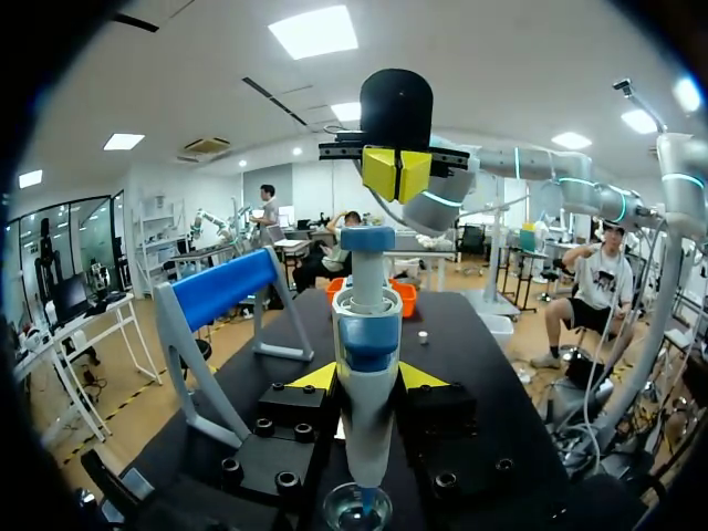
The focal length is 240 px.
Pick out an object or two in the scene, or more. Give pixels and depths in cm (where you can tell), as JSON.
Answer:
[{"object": "pipette stand", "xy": [226, 289], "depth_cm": 32.0}, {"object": "glass beaker", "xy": [357, 509]}]

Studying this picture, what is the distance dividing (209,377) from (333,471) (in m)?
0.215

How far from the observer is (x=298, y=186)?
551.1 centimetres

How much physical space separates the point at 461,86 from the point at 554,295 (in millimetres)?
3227

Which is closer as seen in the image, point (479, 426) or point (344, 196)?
point (479, 426)

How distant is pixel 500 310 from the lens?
2249 millimetres

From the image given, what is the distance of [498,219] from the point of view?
2.303 metres

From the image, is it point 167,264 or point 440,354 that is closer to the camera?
point 440,354

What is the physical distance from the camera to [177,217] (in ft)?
12.065

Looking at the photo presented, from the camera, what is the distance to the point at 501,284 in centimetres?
339.3

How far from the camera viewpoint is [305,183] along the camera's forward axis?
5468 millimetres

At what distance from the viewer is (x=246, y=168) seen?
5146 millimetres

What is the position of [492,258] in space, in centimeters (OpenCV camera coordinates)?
(148.0, -21.1, 243.9)

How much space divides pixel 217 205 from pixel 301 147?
2.716m

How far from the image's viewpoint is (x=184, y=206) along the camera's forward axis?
12.079ft

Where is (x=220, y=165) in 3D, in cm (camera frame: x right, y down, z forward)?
(-328.3, -252.8, 416.7)

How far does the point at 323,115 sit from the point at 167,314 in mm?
3643

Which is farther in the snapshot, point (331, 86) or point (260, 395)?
point (331, 86)
